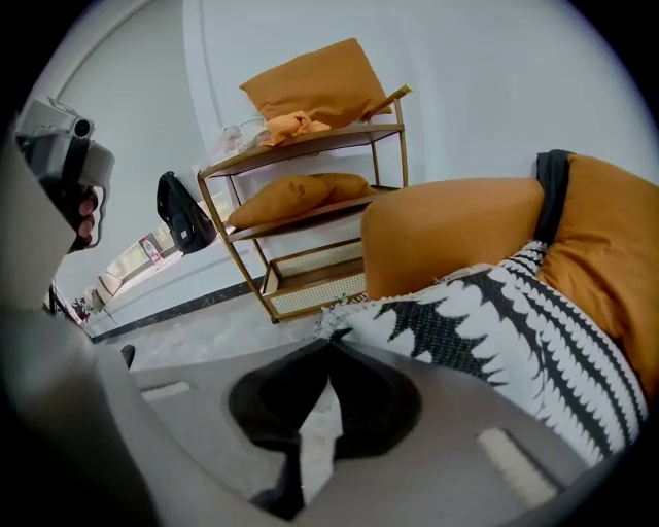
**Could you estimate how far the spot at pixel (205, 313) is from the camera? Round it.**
71 cm.

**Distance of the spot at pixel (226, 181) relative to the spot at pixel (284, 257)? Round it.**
44 cm.

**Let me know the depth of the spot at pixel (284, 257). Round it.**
76 cm.

